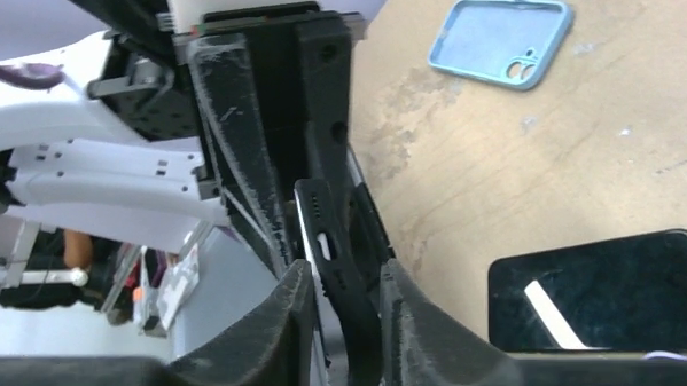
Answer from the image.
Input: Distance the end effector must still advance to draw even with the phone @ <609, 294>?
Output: Roughly 7cm
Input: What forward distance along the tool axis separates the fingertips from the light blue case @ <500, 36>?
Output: Roughly 33cm
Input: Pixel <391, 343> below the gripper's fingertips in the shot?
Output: Yes
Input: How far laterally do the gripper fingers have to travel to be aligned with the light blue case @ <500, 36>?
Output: 14cm right
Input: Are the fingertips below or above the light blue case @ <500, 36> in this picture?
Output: Below
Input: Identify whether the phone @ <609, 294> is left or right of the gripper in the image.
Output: Right
